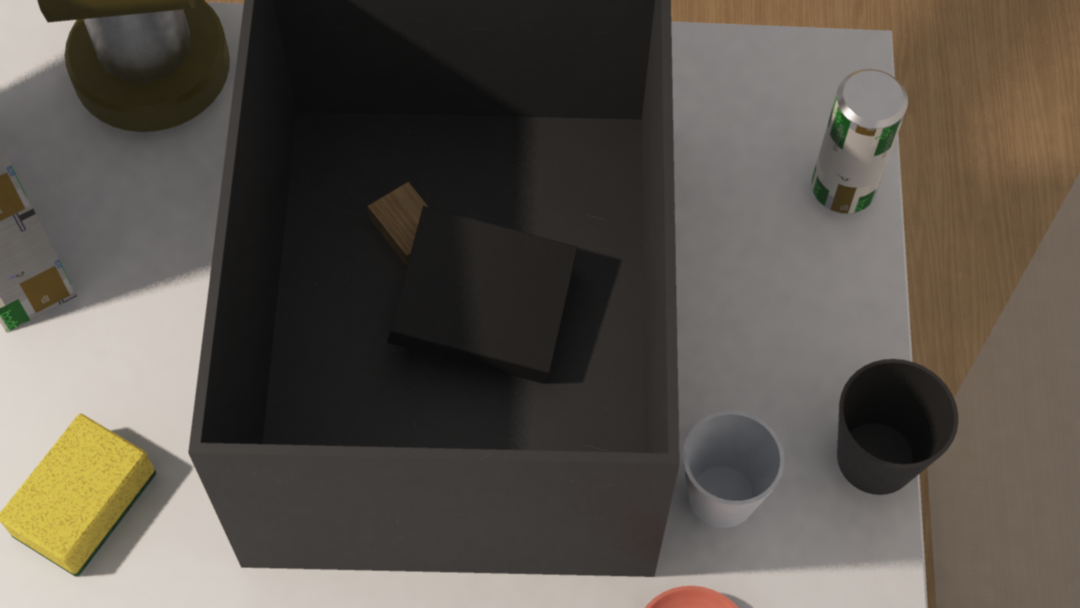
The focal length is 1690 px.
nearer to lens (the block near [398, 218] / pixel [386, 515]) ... Pixel [386, 515].
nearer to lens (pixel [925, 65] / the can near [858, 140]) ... The can near [858, 140].
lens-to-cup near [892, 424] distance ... 128cm.
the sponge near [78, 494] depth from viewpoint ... 121cm.
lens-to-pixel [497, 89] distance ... 137cm.
